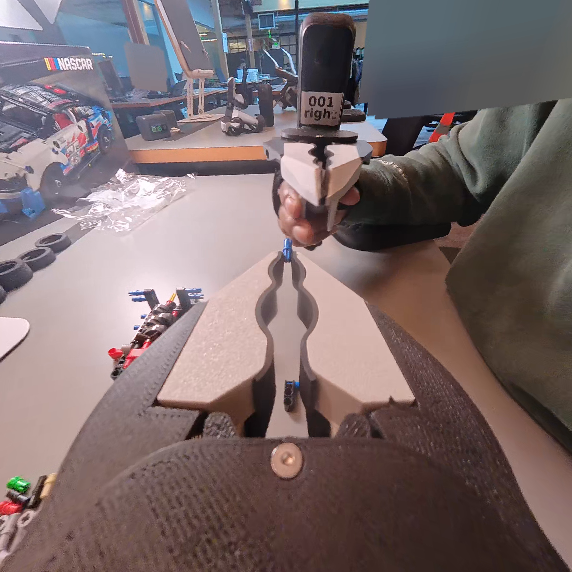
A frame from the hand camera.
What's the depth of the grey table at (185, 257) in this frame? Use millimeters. Approximately 384 millimeters.
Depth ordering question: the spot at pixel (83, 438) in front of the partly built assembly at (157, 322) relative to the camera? yes
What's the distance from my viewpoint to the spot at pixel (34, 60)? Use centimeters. Depth: 43.6 centimeters.
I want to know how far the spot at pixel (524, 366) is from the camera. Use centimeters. It's about 19.1 centimeters away.
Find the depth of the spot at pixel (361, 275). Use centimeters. 33.0 centimeters or so.
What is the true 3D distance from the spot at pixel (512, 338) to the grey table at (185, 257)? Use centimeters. The distance is about 37.7 centimeters.
